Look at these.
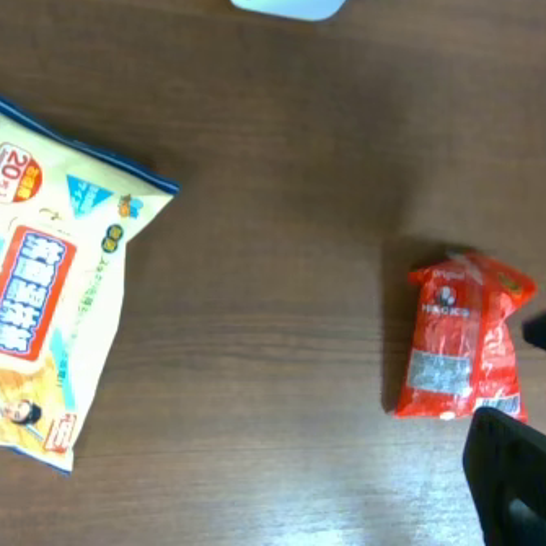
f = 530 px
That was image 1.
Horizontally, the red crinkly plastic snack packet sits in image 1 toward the right.
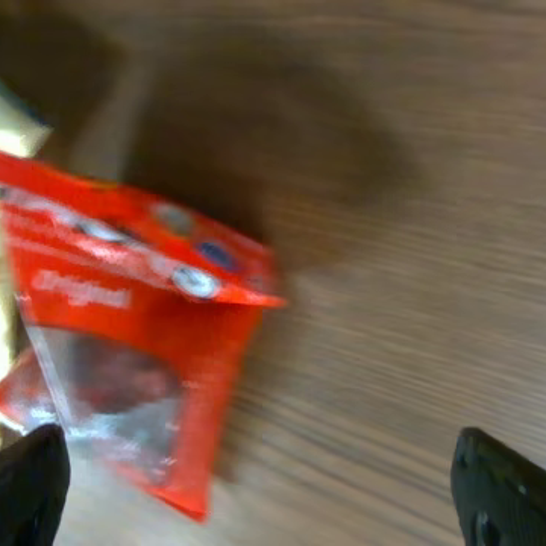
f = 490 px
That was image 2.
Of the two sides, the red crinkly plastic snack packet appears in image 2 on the left.
